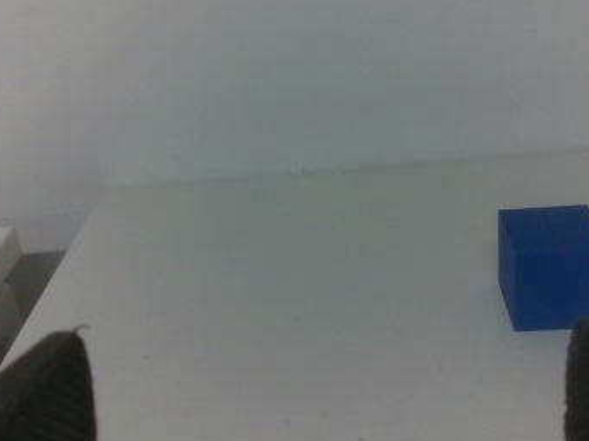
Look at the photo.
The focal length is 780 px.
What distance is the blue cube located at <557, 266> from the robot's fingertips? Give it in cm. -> 30.7
